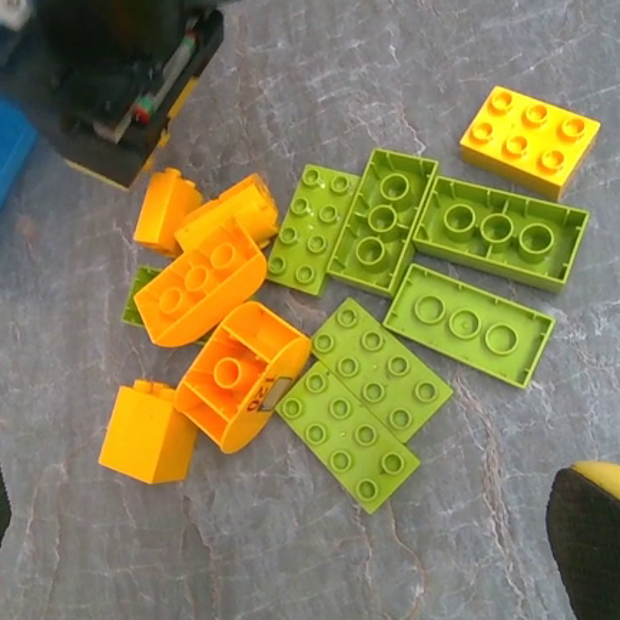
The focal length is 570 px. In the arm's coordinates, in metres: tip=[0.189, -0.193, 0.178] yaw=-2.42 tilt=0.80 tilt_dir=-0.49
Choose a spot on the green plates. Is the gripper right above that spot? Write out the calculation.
Green plates: pixel (393, 391)
Going straight down, the gripper lands at: (413, 460)
Offset right in the image ≈ -0.007 m
Offset up in the image ≈ 0.029 m
Image right, in the arm's axes = (cos(yaw), sin(yaw)) = (cos(-2.42), sin(-2.42)) = (-0.751, -0.661)
Image up, in the arm's axes = (-sin(yaw), cos(yaw)) = (0.661, -0.751)
Move = offset right · image right + offset up · image up = -0.007 · (-0.751, -0.661) + 0.029 · (0.661, -0.751) = (0.024, -0.017) m
Target = tip + move = (0.189, -0.193) + (0.024, -0.017) = (0.213, -0.210) m
Length of the move = √(0.024² + (-0.017)²) = 0.029 m
Lined up (within 0.02 m)? 0.029 ≥ 0.02, so no
